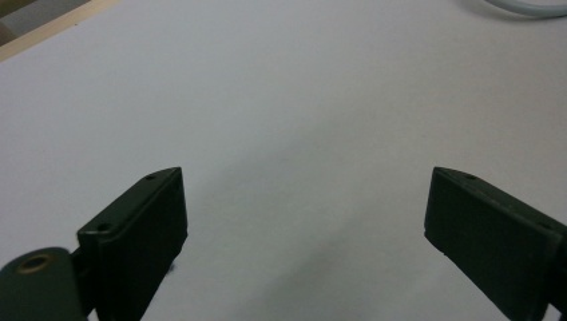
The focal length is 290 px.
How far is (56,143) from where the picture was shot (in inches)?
9.08

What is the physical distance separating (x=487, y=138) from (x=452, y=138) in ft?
0.062

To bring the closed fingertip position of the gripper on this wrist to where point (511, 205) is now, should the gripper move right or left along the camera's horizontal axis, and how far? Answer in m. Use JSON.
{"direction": "right", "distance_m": 0.046}

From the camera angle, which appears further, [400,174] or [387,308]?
[400,174]

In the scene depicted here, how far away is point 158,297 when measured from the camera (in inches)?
6.10

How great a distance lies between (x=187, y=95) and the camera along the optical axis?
0.234 meters

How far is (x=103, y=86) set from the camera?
10.20 inches

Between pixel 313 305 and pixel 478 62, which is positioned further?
pixel 478 62

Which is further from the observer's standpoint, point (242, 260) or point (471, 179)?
point (242, 260)

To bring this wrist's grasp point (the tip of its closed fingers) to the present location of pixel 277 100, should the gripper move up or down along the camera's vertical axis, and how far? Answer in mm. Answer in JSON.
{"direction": "up", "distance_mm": 51}

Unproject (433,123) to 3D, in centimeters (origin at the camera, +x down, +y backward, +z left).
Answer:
(-2.3, -18.1, -9.4)

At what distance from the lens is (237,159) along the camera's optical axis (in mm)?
193

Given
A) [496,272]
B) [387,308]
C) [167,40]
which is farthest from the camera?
[167,40]

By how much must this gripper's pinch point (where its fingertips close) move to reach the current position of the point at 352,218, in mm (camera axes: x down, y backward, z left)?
(24, -46, -28)

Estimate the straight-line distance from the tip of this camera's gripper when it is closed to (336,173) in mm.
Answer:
66

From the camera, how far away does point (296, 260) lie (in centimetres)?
15.3

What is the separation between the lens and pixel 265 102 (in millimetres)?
215

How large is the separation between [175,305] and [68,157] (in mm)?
151

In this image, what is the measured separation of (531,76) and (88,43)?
1.273ft

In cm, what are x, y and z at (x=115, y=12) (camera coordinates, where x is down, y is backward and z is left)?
(-16.7, -32.5, 19.0)

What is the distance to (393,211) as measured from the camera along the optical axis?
0.516 feet

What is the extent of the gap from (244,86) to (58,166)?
15.4 centimetres

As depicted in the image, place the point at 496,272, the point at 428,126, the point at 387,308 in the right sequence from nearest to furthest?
the point at 496,272
the point at 387,308
the point at 428,126

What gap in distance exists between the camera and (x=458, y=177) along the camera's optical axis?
8.5 centimetres

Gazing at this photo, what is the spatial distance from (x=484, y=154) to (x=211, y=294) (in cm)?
17.0

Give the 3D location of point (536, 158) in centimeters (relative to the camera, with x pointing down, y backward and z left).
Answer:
(-0.1, -15.9, -14.0)
